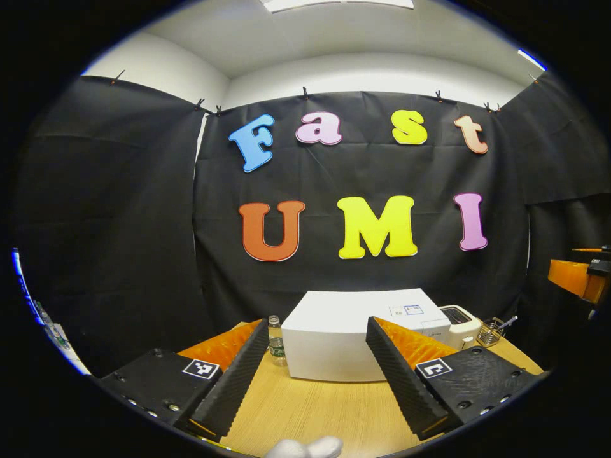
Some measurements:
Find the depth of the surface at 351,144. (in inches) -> 33.3 in.
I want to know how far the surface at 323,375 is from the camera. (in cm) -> 39.3 cm.
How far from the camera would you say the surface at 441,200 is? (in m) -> 0.749 m.
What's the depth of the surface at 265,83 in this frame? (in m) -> 0.960 m.
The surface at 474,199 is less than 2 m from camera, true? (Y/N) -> Y.
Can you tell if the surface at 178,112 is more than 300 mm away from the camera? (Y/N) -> Y.
